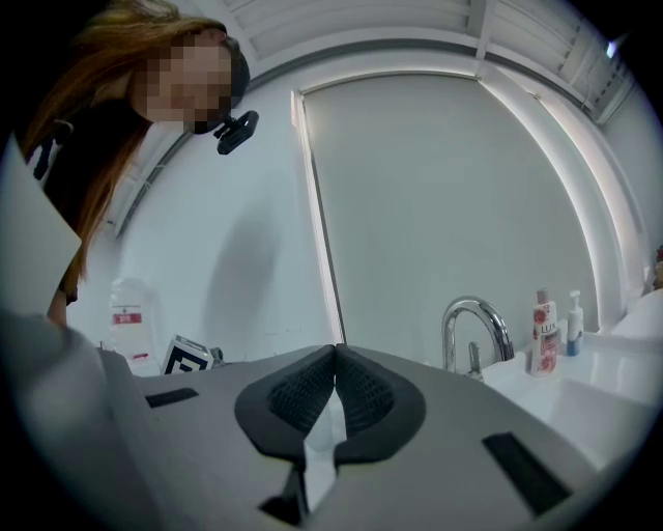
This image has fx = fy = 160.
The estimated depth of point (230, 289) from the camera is 45.2 cm.
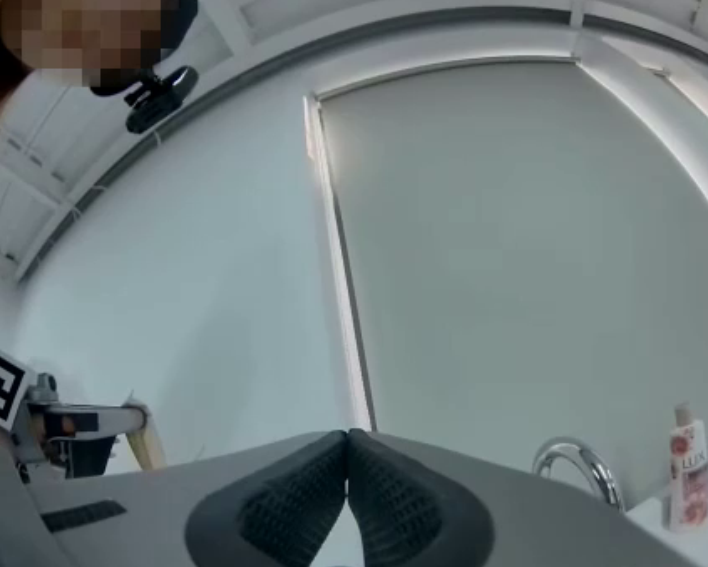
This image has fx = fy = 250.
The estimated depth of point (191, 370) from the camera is 49.6 cm.
